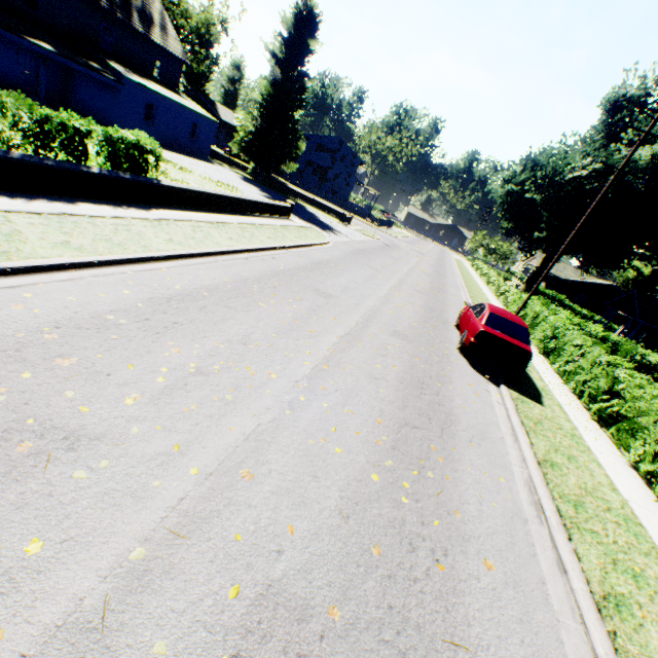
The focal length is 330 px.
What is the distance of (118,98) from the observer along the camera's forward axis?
22.8m

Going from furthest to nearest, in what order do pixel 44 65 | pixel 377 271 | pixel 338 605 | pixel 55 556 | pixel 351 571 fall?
1. pixel 44 65
2. pixel 377 271
3. pixel 351 571
4. pixel 338 605
5. pixel 55 556

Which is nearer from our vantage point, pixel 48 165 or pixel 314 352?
pixel 314 352

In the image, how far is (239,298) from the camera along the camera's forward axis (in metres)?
7.43

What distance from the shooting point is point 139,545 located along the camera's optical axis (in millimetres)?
2635

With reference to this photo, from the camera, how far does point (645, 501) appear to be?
6.75 m

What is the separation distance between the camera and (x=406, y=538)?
373 centimetres

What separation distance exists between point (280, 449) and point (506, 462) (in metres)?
4.46

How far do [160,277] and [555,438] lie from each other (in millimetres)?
9501

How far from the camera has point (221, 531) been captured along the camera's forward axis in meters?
2.98

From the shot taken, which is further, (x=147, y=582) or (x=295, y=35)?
(x=295, y=35)

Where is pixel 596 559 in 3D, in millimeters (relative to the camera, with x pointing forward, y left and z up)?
(4566, -3717, -3204)

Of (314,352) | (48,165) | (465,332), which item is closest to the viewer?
(314,352)

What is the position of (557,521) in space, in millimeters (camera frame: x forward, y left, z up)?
(4957, -3447, -2905)

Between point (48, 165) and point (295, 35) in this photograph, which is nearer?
point (48, 165)

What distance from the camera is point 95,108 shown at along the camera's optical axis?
77.7ft

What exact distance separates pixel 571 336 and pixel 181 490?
15.7m

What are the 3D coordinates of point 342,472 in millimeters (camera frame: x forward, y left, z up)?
(4191, -177, -1827)

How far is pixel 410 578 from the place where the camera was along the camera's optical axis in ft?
11.0

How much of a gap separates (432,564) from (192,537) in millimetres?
2532

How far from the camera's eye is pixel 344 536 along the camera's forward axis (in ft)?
11.3

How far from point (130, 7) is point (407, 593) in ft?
131

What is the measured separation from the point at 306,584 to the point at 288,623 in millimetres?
333
